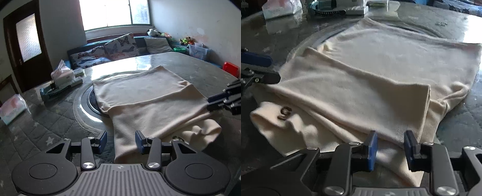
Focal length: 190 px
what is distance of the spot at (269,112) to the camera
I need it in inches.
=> 8.3 in
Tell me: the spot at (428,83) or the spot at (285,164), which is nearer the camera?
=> The spot at (285,164)
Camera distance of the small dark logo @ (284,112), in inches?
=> 8.6 in
